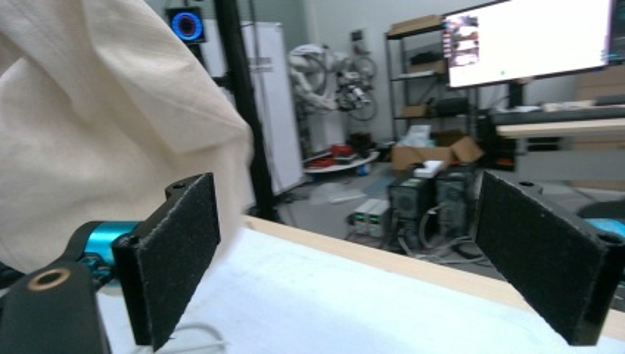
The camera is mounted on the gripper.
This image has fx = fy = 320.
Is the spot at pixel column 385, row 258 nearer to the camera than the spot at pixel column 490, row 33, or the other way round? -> The spot at pixel column 385, row 258 is the nearer one.
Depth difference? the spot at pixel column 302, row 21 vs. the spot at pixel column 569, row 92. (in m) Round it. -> About 1.3 meters.
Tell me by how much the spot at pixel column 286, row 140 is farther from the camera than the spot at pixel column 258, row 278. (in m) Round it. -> The gap is 2.3 meters.
